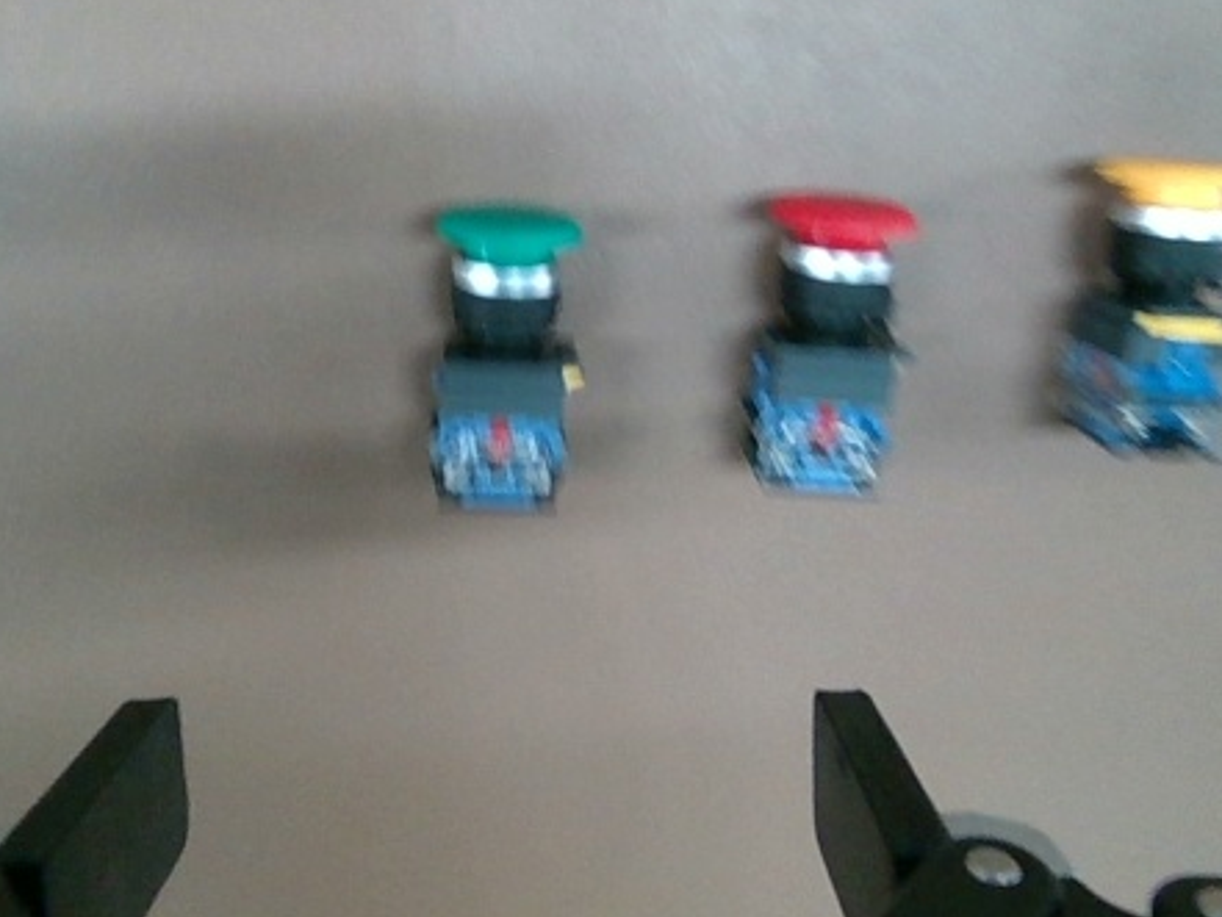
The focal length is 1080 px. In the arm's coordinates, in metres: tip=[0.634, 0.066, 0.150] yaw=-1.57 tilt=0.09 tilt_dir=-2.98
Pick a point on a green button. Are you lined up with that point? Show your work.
Green button: pixel (502, 355)
Spot straight below the gripper: (516, 457)
Gap right in the picture ≈ -0.003 m
Gap up in the picture ≈ 0.026 m
Picture right, in the arm's axes = (cos(yaw), sin(yaw)) = (cos(-1.57), sin(-1.57)) = (0.001, -1.000)
Picture up, in the arm's axes = (-sin(yaw), cos(yaw)) = (1.000, 0.001)
Move = gap right × picture right + gap up × picture up = -0.003 × (0.001, -1.000) + 0.026 × (1.000, 0.001) = (0.026, 0.003) m
New position = tip + move = (0.634, 0.066) + (0.026, 0.003) = (0.660, 0.069) m
Length of the move = √(0.026² + 0.003²) = 0.026 m
Lined up (within 0.02 m)? 0.026 ≥ 0.02, so no
